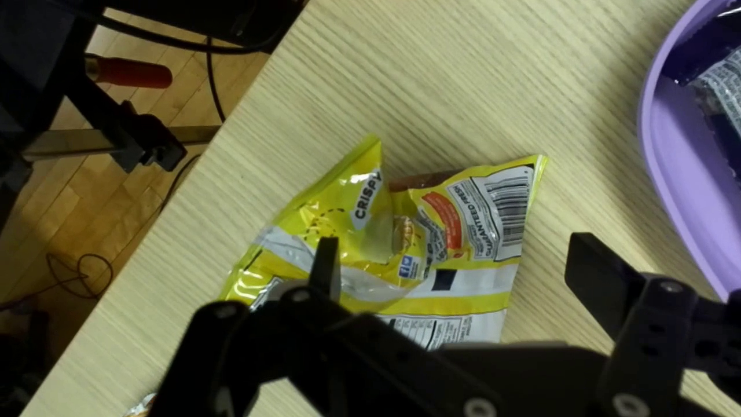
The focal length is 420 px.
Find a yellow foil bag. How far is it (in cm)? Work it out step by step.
Location: (428, 229)
Opposite edges: (287, 206), (519, 260)
Size in pixels = sqrt((519 - 287)^2 + (260 - 206)^2) = 238 px
True size ≈ 10.7 cm
Depth = focal length * true size / size in pixels = 420 * 10.7 / 238 = 18.9 cm
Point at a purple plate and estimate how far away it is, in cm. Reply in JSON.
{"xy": [698, 191], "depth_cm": 20.2}
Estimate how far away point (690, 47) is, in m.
0.179
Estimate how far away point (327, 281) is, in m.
0.127
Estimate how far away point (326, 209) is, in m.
0.167
